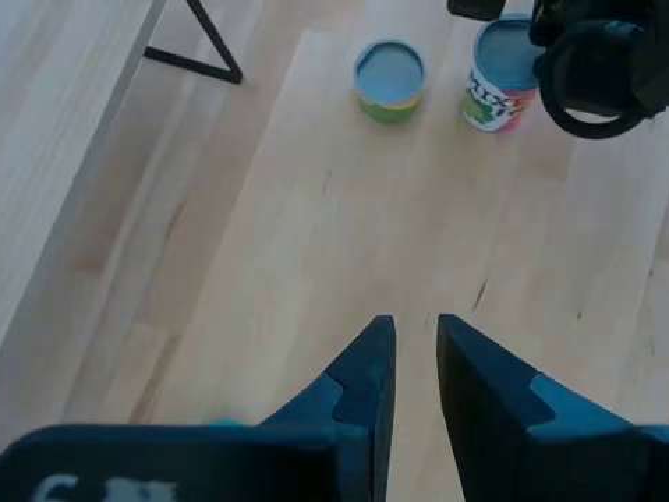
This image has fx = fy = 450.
Q1. Find the real distance, not the image one, between the surface at x=432, y=234 and the surface at x=349, y=155.
[A] 2.5 inches
[B] 4.3 inches
[C] 1.4 inches
[D] 7.4 inches
A1. [B]

Q2. Say the depth of the surface at x=240, y=389.
[A] 8.6 inches
[B] 15.9 inches
A2. [B]

Q3. The surface at x=349, y=155 is how far from the camera?
[A] 79.8 inches
[B] 16.9 inches
[C] 36.7 inches
A3. [B]

Q4. Give me the direct distance from the surface at x=16, y=23 to the surface at x=144, y=395.
[A] 5.9 inches
[B] 11.7 inches
A4. [B]

Q5. From this vantage point, how far off is the surface at x=16, y=23?
[A] 26.7 inches
[B] 12.2 inches
A5. [B]

Q6. What's the distance from my viewpoint to the surface at x=402, y=301?
[A] 35.0 inches
[B] 52.0 inches
[C] 15.8 inches
[D] 23.5 inches
A6. [C]

Q7. Depth of the surface at x=259, y=353 from the viewer?
[A] 90.1 inches
[B] 28.5 inches
[C] 50.7 inches
[D] 16.0 inches
A7. [D]

